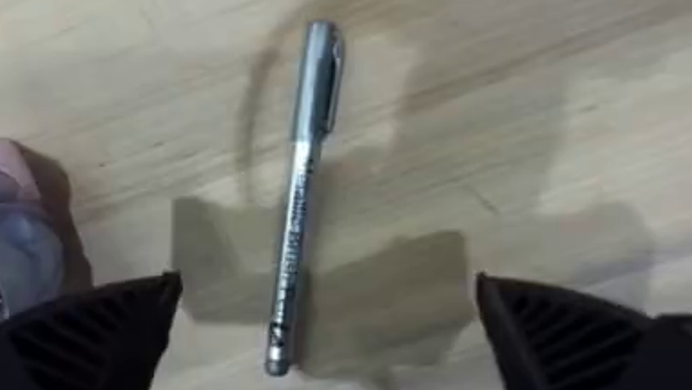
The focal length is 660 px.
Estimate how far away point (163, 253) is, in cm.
27.8
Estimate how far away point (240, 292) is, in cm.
27.8
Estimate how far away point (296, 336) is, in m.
0.28
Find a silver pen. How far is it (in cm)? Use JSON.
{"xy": [299, 185], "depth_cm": 25.8}
